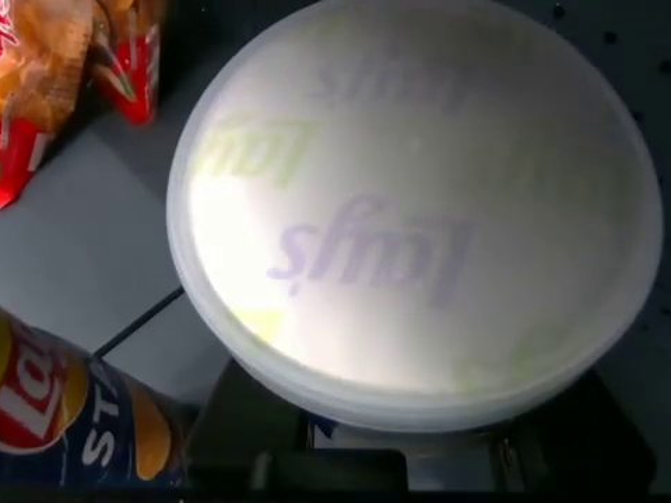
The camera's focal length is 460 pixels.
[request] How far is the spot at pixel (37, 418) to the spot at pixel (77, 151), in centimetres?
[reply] Best guess: 33.5 centimetres.
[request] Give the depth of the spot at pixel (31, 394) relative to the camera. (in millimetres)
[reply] Approximately 122 millimetres.
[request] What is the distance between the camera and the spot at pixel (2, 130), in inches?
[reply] Close to 14.0 inches.
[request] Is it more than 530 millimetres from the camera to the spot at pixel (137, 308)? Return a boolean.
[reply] false
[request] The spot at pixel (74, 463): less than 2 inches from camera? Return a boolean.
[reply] false
